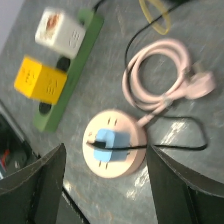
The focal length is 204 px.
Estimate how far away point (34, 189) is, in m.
0.086
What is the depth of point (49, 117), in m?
0.394
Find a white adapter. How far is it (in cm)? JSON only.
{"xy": [60, 32], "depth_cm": 32.3}
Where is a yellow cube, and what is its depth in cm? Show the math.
Position in the image: (41, 81)
Opposite edges: (18, 72), (61, 91)
Apparent size = √((61 − 18)² + (91 − 72)²) = 47 px
True size ≈ 8.0 cm
Depth = focal length × true size ÷ apparent size = 204 × 8.0 ÷ 47 = 34.7 cm
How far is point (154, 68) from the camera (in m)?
0.311
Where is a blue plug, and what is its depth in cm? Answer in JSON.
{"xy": [111, 145], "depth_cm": 25.0}
